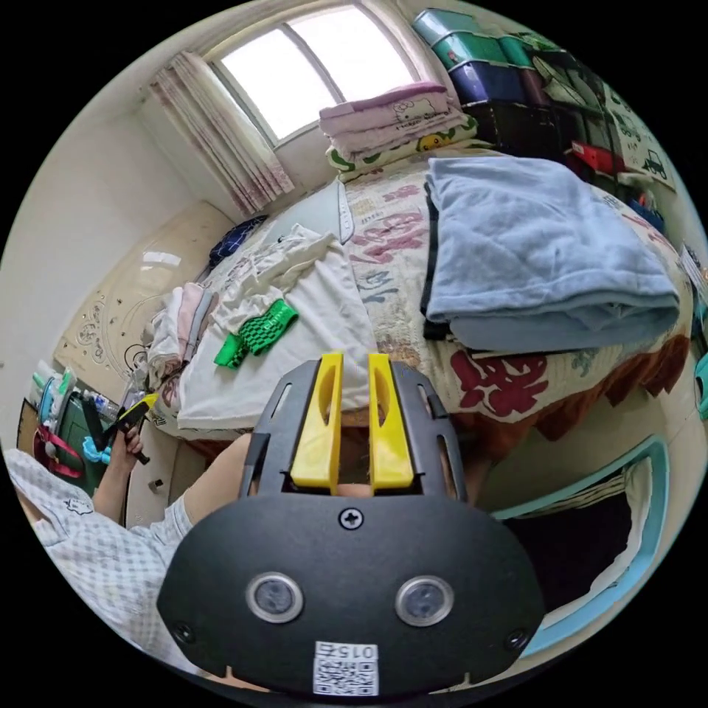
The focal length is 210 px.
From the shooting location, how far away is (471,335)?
0.906 feet

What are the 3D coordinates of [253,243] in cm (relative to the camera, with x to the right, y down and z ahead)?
(-83.5, -100.9, 152.0)

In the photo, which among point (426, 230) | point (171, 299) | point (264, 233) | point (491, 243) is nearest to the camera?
point (491, 243)

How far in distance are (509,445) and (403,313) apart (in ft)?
1.30

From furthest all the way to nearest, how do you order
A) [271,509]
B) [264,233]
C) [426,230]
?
[264,233]
[426,230]
[271,509]

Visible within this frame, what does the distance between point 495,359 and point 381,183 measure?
1.32 metres

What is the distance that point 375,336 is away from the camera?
41.2cm

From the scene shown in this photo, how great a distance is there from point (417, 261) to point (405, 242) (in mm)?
126

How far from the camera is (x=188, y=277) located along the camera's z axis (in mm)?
1730

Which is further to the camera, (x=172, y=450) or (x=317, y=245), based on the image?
(x=172, y=450)

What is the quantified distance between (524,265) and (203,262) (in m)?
2.77

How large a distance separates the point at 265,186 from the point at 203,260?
1.18m

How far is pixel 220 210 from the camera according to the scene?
7.047 feet

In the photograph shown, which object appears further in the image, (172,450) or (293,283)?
(172,450)

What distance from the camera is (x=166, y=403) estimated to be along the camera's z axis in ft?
2.31

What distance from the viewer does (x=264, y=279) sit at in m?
0.65

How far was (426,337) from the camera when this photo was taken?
359 mm

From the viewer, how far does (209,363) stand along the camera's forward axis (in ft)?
2.03

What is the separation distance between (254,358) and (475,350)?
50.9cm

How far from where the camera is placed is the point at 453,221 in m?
0.30

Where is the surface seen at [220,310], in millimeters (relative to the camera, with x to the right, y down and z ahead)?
(-566, -217, 789)

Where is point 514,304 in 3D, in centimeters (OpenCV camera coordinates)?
(21.8, -7.3, 21.8)

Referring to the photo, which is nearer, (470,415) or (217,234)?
(470,415)
